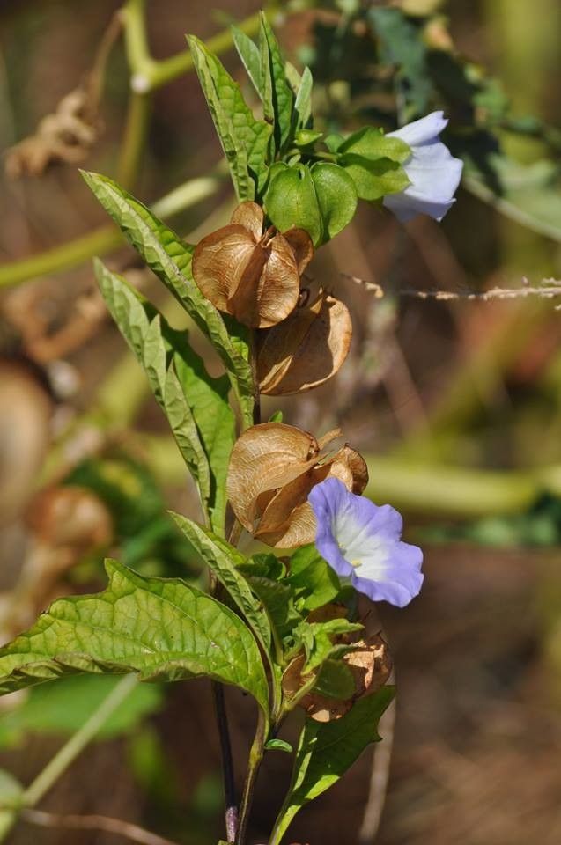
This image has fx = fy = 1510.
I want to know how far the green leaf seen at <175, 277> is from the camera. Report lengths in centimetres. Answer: 31.7 centimetres
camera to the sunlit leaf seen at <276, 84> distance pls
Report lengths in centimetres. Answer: 32.5 centimetres
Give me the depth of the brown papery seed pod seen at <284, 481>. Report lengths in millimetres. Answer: 313 millimetres
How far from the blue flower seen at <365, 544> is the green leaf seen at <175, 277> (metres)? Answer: 0.069 metres
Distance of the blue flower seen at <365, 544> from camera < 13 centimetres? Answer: no
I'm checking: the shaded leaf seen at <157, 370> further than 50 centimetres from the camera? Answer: no
